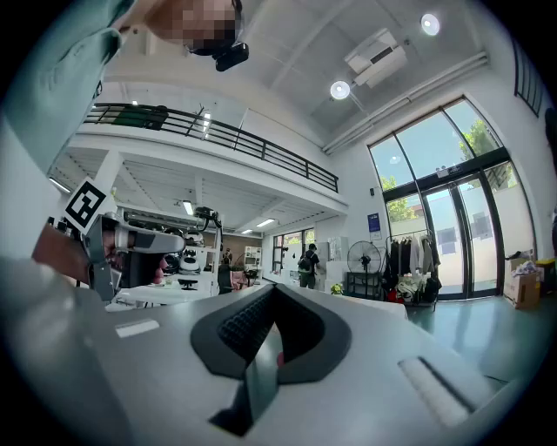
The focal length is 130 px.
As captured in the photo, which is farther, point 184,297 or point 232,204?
point 232,204

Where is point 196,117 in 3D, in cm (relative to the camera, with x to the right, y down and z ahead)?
(-176.1, -217.1, 204.7)

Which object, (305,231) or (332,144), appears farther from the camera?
(305,231)

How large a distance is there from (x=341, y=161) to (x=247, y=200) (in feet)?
11.253

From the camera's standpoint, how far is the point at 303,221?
5279mm

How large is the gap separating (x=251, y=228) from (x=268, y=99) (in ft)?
16.939

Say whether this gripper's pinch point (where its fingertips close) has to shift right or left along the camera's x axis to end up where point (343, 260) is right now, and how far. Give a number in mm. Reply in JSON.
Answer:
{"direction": "right", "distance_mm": 1716}

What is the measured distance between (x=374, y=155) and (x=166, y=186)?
6.035m

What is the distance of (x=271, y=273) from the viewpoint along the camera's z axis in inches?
255.66

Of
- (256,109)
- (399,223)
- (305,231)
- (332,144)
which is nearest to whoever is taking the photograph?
(399,223)

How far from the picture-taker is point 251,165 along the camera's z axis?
2216mm

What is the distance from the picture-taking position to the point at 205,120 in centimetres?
215.0

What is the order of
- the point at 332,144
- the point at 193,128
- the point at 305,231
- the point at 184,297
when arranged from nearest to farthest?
the point at 184,297 < the point at 193,128 < the point at 332,144 < the point at 305,231

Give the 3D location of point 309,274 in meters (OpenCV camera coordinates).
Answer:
(0.879, 1.633, 3.711)

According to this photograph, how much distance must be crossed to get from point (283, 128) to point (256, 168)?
231.5 centimetres

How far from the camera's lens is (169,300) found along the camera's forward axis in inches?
54.37

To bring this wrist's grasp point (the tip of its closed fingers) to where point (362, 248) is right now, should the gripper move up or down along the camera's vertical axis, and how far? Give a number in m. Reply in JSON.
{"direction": "down", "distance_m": 0.602}

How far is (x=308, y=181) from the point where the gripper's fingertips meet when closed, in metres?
2.982

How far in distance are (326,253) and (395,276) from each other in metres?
1.870

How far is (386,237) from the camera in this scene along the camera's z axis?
2.595 m

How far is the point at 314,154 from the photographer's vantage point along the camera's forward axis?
4015 mm

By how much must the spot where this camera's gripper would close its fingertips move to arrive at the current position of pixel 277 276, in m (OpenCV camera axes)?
(-0.135, 2.725, 6.067)

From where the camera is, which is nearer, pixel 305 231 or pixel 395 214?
pixel 395 214

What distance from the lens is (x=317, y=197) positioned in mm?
3049

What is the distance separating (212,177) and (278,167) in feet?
4.120

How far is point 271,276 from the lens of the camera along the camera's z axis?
6.469 metres

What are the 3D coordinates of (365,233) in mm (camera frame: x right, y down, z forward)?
(2242, 334, 3098)
